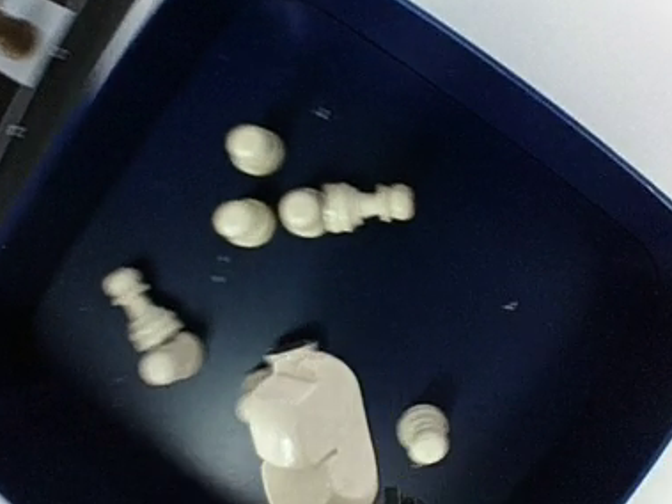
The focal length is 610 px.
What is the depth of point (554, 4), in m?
0.207
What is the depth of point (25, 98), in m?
0.197
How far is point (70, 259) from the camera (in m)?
0.206
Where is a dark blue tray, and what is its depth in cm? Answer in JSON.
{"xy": [550, 304], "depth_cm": 20.0}
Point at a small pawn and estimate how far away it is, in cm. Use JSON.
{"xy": [242, 220], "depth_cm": 18.8}
